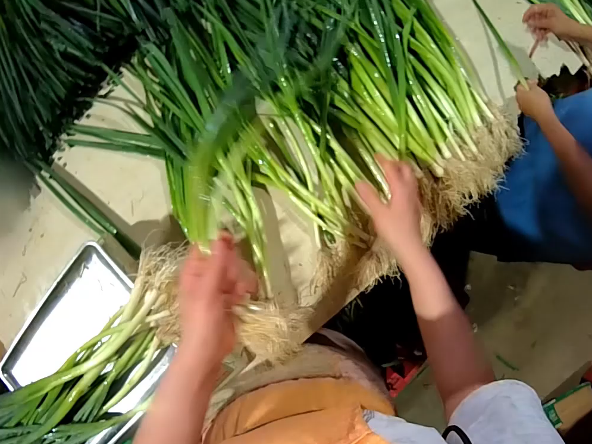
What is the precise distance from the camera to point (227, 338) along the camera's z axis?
33.8cm

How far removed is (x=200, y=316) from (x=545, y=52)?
0.95 metres

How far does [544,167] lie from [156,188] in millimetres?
808

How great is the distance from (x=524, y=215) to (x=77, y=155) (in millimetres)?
1004

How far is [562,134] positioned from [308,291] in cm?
53.9

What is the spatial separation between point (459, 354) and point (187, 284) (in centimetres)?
31.4

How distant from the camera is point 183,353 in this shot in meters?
0.31

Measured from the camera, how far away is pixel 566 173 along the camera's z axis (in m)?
0.53

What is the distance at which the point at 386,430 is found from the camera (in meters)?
0.26

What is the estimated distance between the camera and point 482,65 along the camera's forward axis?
0.68 meters

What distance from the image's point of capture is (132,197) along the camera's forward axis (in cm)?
62.9

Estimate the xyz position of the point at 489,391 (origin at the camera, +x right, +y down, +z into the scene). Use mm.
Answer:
(201, 171, 312)

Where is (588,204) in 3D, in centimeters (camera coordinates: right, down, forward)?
(49.5, -4.1, 47.7)

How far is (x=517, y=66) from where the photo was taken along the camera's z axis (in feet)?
2.22

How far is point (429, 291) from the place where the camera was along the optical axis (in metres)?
0.43

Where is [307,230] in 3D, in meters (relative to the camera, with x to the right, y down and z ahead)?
(0.019, 0.015, 0.635)

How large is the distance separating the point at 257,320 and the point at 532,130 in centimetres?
78.4

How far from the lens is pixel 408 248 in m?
0.45
